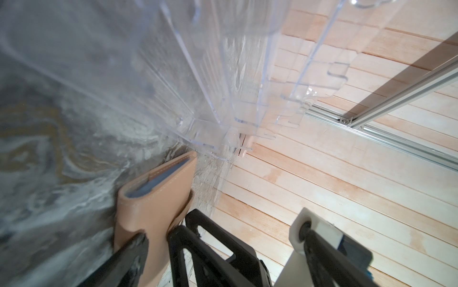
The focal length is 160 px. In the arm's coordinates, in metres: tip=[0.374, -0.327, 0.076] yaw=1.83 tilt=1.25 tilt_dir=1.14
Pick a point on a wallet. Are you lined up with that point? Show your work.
Wallet: pixel (155, 198)
Spot straight below the gripper: (157, 203)
Gap right in the image ≈ 0.002 m
Gap up in the image ≈ 0.005 m
Image right, in the arm's axes = (cos(yaw), sin(yaw)) = (cos(1.83), sin(1.83)) = (-0.256, 0.967)
Image up, in the arm's axes = (-sin(yaw), cos(yaw)) = (-0.967, -0.256)
Move = gap right × image right + gap up × image up = 0.002 × (-0.256, 0.967) + 0.005 × (-0.967, -0.256) = (-0.005, 0.001) m
Target = tip + move = (0.374, -0.327) + (-0.005, 0.001) = (0.369, -0.326) m
Length of the move = √((-0.005)² + 0.001²) = 0.005 m
Lined up (within 0.02 m)? 0.005 < 0.02, so yes
